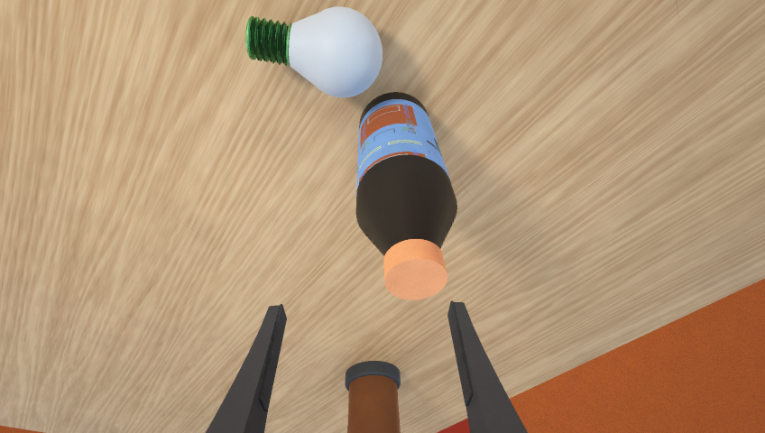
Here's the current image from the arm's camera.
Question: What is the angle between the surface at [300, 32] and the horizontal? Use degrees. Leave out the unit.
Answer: 52

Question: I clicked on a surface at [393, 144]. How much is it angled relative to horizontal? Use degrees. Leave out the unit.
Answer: 90

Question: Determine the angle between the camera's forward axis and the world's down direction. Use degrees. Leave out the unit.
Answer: 40

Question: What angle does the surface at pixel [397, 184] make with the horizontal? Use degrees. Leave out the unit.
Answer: 63

